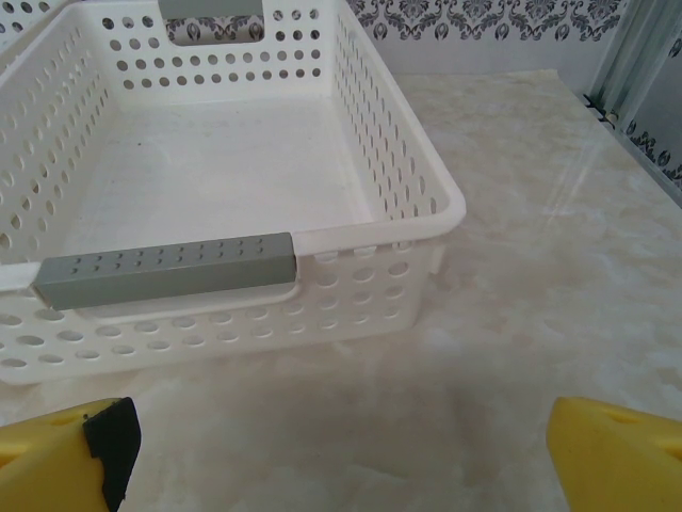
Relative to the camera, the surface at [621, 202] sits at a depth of 28.8 cm.
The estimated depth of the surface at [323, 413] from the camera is 18.3 cm.
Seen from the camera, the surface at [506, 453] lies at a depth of 17.1 cm.
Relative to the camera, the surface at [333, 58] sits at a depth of 36.2 cm.
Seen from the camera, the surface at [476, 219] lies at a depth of 27.4 cm.
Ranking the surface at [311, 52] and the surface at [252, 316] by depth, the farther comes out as the surface at [311, 52].
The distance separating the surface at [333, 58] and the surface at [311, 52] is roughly 1.9 cm.
